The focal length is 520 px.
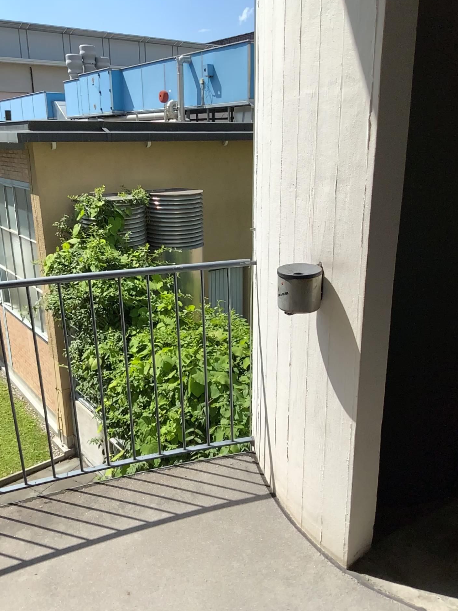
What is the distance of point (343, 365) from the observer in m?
1.80

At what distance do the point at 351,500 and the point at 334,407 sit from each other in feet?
1.21

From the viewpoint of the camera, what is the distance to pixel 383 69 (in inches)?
59.6

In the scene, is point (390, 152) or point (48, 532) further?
point (48, 532)

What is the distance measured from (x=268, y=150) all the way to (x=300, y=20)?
474mm

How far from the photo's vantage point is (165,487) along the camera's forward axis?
8.05ft

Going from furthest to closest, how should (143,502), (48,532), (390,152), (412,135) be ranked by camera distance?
(412,135) → (143,502) → (48,532) → (390,152)

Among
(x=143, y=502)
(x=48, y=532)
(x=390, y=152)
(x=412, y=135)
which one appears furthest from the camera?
(x=412, y=135)

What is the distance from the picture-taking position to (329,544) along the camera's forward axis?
80.1 inches

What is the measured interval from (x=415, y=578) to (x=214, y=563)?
29.7 inches

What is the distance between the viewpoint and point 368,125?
1.55 meters

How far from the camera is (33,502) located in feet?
7.67

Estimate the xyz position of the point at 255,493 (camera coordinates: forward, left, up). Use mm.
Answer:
(2410, -125, -860)

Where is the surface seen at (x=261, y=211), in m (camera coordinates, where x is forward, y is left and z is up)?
(2.18, -0.13, 0.39)

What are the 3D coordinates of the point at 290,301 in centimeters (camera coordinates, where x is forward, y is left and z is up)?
(178, -21, 1)

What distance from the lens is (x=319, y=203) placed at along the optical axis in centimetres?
177

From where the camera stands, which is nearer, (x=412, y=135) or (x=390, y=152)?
(x=390, y=152)

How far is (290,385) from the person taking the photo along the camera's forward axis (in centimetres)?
214

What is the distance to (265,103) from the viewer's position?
6.75 feet

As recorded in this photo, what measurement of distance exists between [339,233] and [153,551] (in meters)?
1.44

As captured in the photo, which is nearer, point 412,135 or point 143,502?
point 143,502

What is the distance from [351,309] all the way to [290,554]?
3.42 ft

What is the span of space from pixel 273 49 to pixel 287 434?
1.52 m
